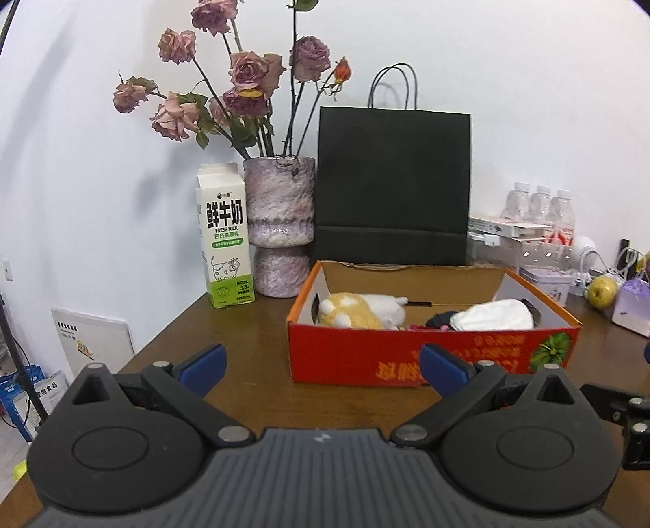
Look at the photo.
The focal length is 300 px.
What depth would a depth sensor at the camera report for the dark wooden table near (252, 325)?
1. 74.0 cm 2. 126.8 cm 3. 43.2 cm 4. 25.2 cm
3. 43.2 cm
check: width of the milk carton near (224, 236) < 20 cm?
1. Yes 2. No
1. Yes
